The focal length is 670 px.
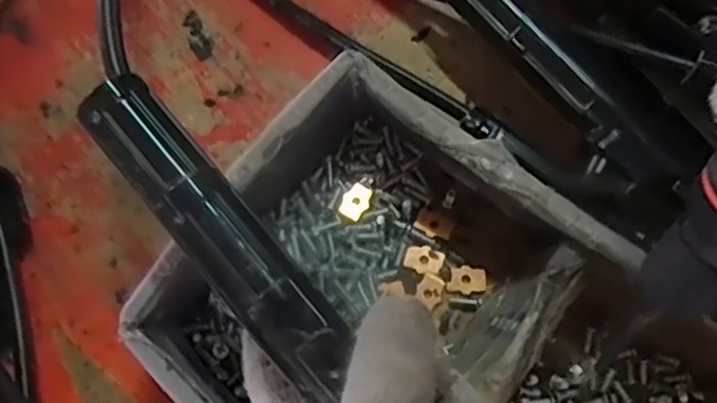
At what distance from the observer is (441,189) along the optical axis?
356 mm

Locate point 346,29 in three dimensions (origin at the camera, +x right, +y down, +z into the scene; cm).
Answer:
(-0.7, -10.1, 39.4)

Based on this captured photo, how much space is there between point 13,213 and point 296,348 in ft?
0.689

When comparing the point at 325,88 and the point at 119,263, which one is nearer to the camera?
the point at 325,88

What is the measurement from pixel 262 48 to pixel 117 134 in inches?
6.33

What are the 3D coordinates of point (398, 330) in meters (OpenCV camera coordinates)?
(0.013, 0.042, 0.219)

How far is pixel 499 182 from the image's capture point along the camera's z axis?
30.6 cm

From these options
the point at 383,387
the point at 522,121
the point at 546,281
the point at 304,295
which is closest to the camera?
the point at 383,387

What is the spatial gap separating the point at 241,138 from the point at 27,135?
12.0cm

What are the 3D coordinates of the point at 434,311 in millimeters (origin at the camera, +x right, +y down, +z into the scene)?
(38, 55, 338)

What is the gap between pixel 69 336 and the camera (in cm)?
34.2

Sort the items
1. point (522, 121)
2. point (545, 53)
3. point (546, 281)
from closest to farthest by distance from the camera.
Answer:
point (546, 281)
point (545, 53)
point (522, 121)

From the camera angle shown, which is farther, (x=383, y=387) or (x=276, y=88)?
(x=276, y=88)

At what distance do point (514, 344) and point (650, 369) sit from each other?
0.078 m

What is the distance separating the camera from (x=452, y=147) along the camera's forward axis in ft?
1.025

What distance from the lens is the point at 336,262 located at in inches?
13.14

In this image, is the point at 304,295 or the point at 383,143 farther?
the point at 383,143

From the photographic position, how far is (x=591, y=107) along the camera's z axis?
332 mm

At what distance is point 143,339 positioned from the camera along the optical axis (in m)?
0.276

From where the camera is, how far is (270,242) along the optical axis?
250 mm

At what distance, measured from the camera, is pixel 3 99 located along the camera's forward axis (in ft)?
1.252

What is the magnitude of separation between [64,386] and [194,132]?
0.147 metres

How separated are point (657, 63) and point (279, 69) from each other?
20.1cm
